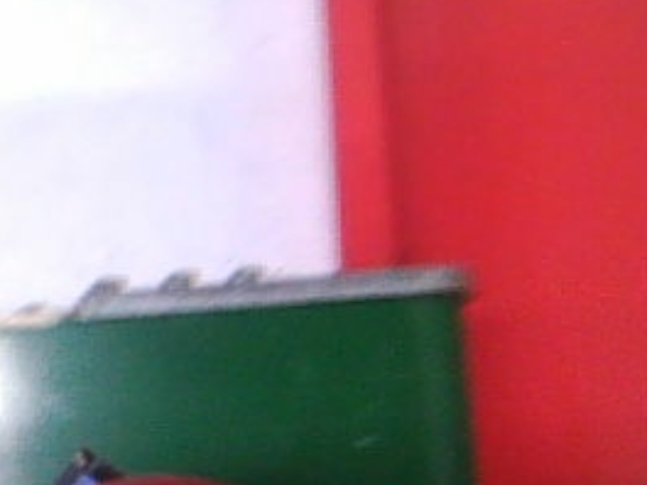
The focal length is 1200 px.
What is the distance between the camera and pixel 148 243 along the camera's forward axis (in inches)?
11.86

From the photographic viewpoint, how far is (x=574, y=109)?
334 millimetres

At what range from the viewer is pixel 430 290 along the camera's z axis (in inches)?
9.48

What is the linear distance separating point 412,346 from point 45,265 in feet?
0.339

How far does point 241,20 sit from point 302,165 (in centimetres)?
4.3

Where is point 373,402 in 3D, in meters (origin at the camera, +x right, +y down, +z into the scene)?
(0.010, 0.031, 0.234)

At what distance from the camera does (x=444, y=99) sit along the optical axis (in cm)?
32.7

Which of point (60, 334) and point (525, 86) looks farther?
point (525, 86)

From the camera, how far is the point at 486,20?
33.6 centimetres

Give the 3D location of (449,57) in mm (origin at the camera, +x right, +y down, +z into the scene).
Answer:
(32, -48, 330)

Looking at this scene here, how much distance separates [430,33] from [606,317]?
0.087 m

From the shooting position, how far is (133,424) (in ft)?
0.732

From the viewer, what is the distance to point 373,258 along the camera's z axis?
0.935 feet

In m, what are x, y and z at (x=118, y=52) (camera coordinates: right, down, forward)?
(-0.053, -0.050, 0.315)

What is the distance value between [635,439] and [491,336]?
0.043 metres

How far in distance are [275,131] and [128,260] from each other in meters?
0.052

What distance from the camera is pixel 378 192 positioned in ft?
0.943

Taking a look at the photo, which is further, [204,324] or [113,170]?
[113,170]

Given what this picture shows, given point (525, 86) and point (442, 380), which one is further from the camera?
point (525, 86)

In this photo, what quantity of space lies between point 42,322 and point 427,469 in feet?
0.258

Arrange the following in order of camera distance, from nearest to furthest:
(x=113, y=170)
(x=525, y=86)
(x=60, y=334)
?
(x=60, y=334) → (x=113, y=170) → (x=525, y=86)

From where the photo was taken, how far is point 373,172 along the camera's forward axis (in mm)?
288

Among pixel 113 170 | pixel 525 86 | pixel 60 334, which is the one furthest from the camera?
pixel 525 86
